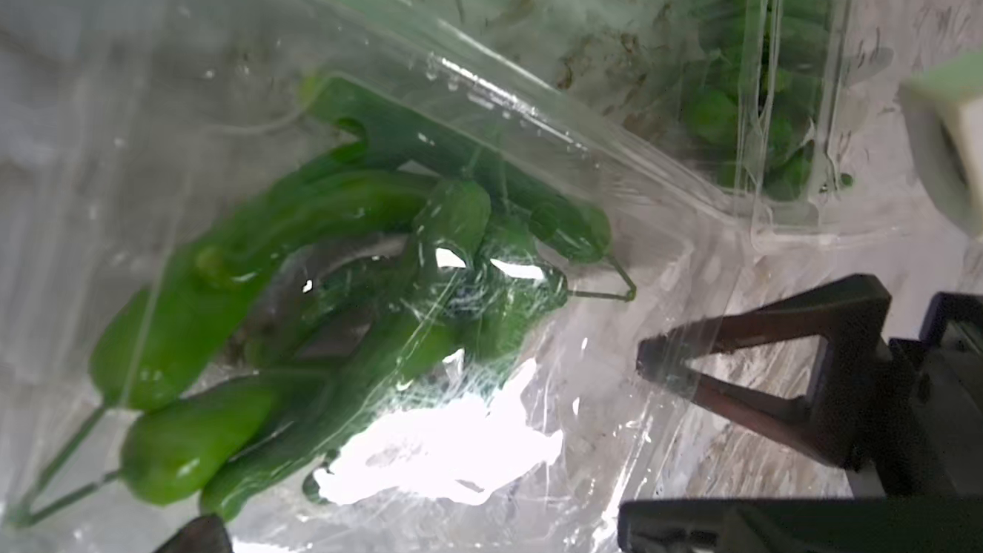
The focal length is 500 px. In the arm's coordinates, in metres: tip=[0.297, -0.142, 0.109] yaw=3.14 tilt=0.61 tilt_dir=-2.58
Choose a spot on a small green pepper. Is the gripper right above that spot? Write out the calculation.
Small green pepper: pixel (407, 343)
Going straight down, the gripper lands at: (379, 413)
Offset right in the image ≈ 0.009 m
Offset up in the image ≈ 0.018 m
Image right, in the arm's axes = (cos(yaw), sin(yaw)) = (cos(3.14), sin(3.14)) = (-1.000, 0.002)
Image up, in the arm's axes = (-sin(yaw), cos(yaw)) = (-0.002, -1.000)
Move = offset right * image right + offset up * image up = 0.009 * (-1.000, 0.002) + 0.018 * (-0.002, -1.000) = (-0.009, -0.018) m
Target = tip + move = (0.297, -0.142) + (-0.009, -0.018) = (0.288, -0.160) m
Length of the move = sqrt((-0.009)^2 + (-0.018)^2) = 0.02012 m
Lined up (within 0.02 m)? 0.02012 >= 0.02, so no
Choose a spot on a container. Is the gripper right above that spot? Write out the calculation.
Container: pixel (477, 488)
Going straight down, the gripper lands at: (379, 413)
Offset right in the image ≈ 0.057 m
Offset up in the image ≈ -0.065 m
Image right, in the arm's axes = (cos(yaw), sin(yaw)) = (cos(3.14), sin(3.14)) = (-1.000, 0.002)
Image up, in the arm's axes = (-sin(yaw), cos(yaw)) = (-0.002, -1.000)
Move = offset right * image right + offset up * image up = 0.057 * (-1.000, 0.002) + (-0.065) * (-0.002, -1.000) = (-0.057, 0.065) m
Target = tip + move = (0.297, -0.142) + (-0.057, 0.065) = (0.240, -0.077) m
Length of the move = sqrt((-0.057)^2 + 0.065^2) = 0.086 m
Lined up (within 0.02 m)? 0.086 >= 0.02, so no
